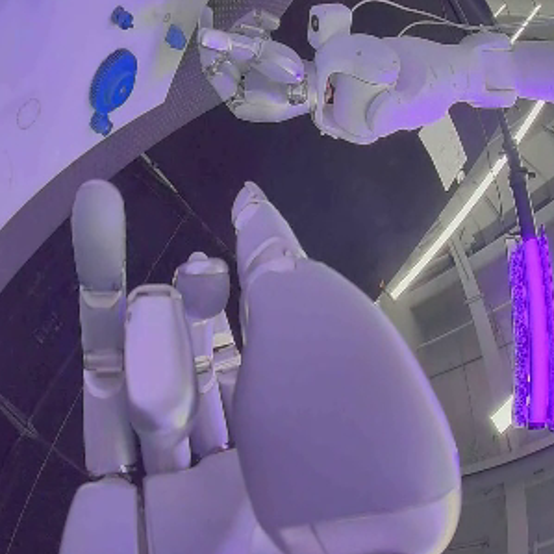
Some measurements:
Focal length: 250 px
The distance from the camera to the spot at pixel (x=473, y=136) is 39.8 inches.
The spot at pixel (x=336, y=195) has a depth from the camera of 43.5 inches.
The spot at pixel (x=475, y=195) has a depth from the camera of 79.6 inches.
